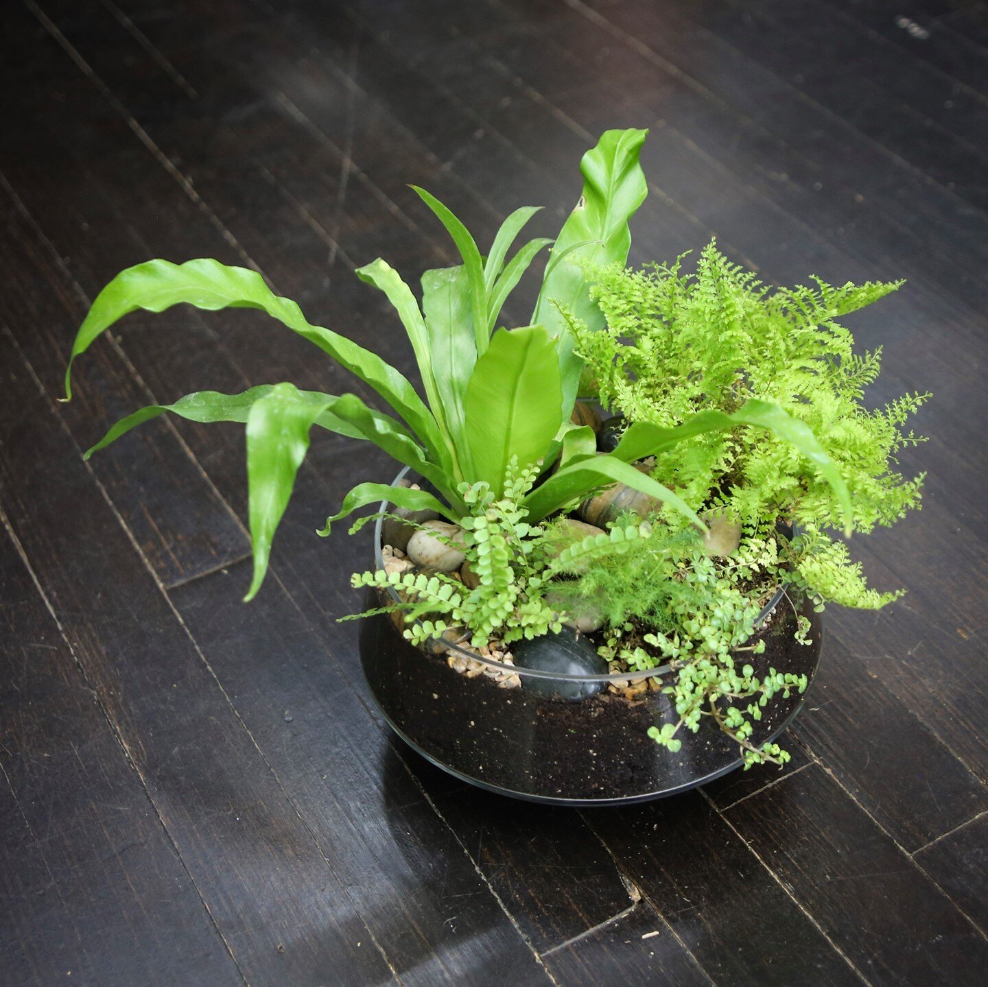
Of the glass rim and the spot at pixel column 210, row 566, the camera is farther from the spot at pixel column 210, row 566.
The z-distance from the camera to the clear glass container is 38.1 in.
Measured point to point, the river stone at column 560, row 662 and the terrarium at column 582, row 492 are 4.0 in apart.
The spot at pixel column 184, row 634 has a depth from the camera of 46.9 in.
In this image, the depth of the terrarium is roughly 39.7 in.
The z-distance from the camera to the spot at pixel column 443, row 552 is 40.7 in.
